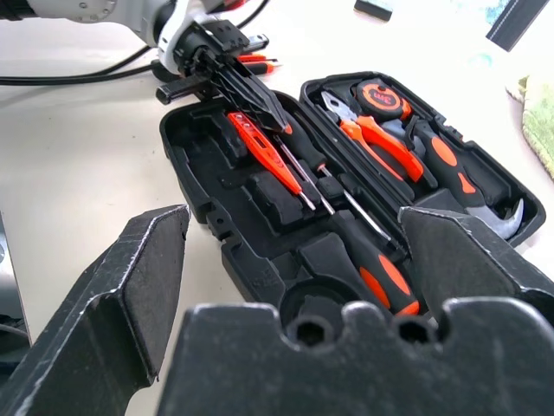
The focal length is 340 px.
d(point (140, 164), point (422, 241)) (millimetres)	237
straight-line distance point (245, 99) to point (102, 97) (millimetres)	142
true distance point (355, 152) to point (227, 288) (millimetres)	161
